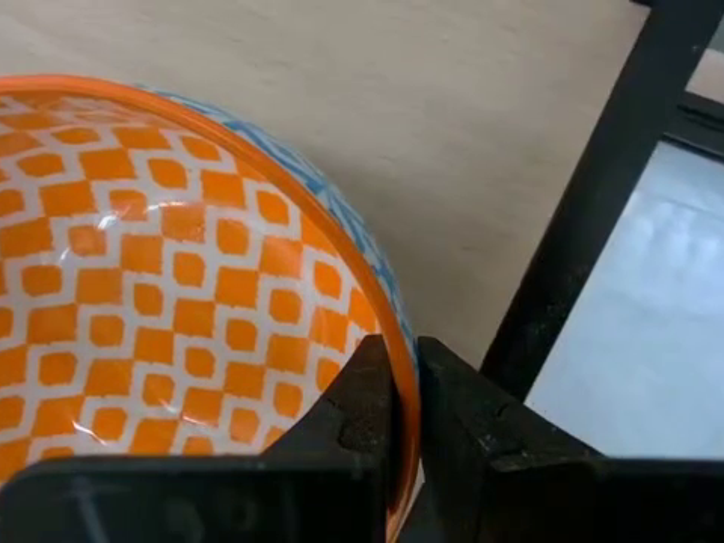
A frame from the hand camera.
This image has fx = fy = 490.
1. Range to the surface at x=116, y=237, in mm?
about 138 mm
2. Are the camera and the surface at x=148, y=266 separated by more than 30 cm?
no
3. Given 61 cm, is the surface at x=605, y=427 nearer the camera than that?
yes
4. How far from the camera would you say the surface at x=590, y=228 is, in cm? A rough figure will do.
about 9 cm
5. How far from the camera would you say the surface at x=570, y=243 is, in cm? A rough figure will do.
about 9 cm
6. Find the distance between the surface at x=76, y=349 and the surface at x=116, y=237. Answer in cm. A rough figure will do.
about 3 cm
